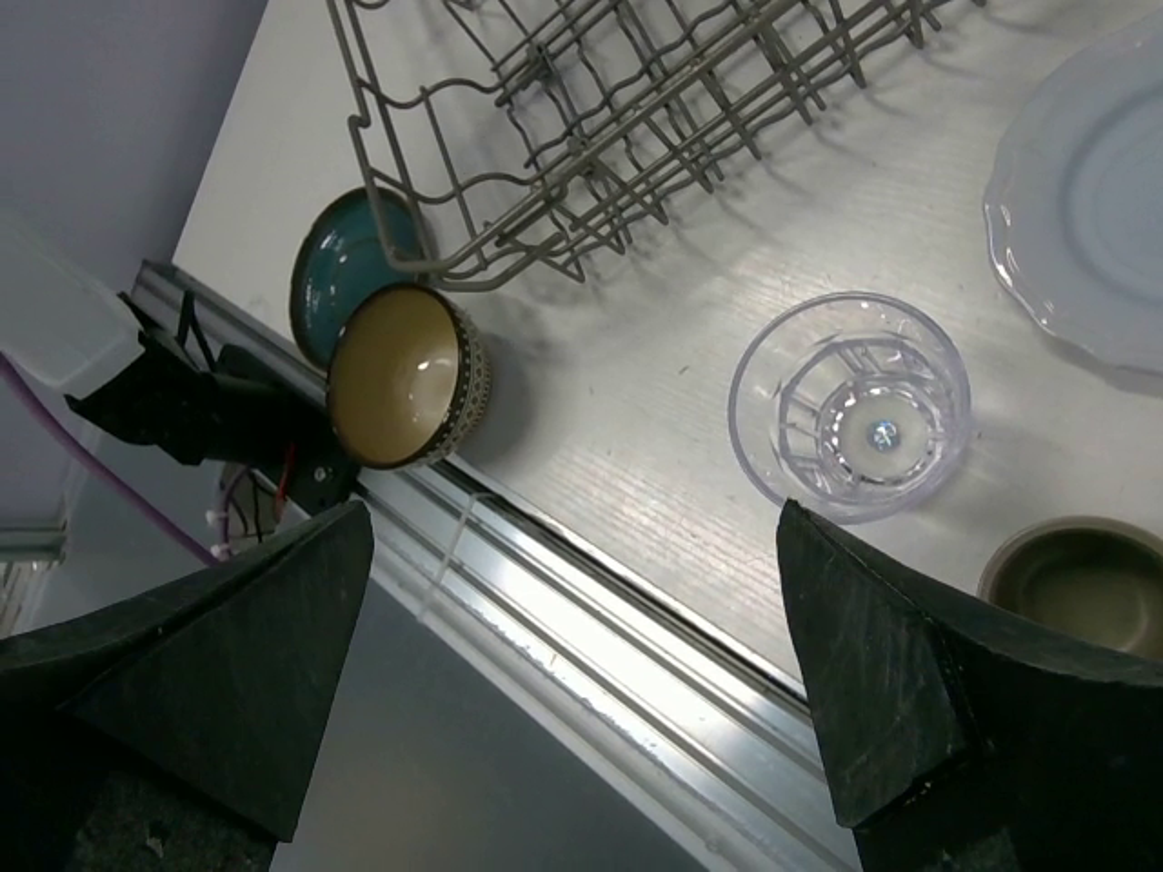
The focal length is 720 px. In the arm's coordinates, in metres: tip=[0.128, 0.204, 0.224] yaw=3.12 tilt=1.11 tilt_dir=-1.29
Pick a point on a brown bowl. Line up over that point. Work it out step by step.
Brown bowl: at (409, 376)
Spot straight below the gripper: (839, 531)
Error right in the picture ≈ -0.255 m
Error up in the picture ≈ 0.100 m
Picture right, in the arm's axes = (cos(yaw), sin(yaw)) = (cos(3.12), sin(3.12)) = (-1.000, 0.022)
Picture up, in the arm's axes = (-sin(yaw), cos(yaw)) = (-0.022, -1.000)
Move = error right * picture right + error up * picture up = -0.255 * (-1.000, 0.022) + 0.100 * (-0.022, -1.000) = (0.253, -0.106) m
Goal = tip + move = (0.128, 0.204) + (0.253, -0.106) = (0.381, 0.098) m
Length of the move = sqrt(0.253^2 + (-0.106)^2) = 0.274 m
Lined up to begin with (within 0.02 m)? 0.274 >= 0.02, so no
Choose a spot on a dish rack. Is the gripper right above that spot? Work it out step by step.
Dish rack: at (571, 91)
Spot straight below the gripper: (839, 531)
Error right in the picture ≈ -0.149 m
Error up in the picture ≈ 0.276 m
Picture right, in the arm's axes = (cos(yaw), sin(yaw)) = (cos(3.12), sin(3.12)) = (-1.000, 0.022)
Picture up, in the arm's axes = (-sin(yaw), cos(yaw)) = (-0.022, -1.000)
Move = error right * picture right + error up * picture up = -0.149 * (-1.000, 0.022) + 0.276 * (-0.022, -1.000) = (0.143, -0.279) m
Goal = tip + move = (0.128, 0.204) + (0.143, -0.279) = (0.271, -0.075) m
Length of the move = sqrt(0.143^2 + (-0.279)^2) = 0.314 m
Lined up (within 0.02 m)? 0.314 >= 0.02, so no
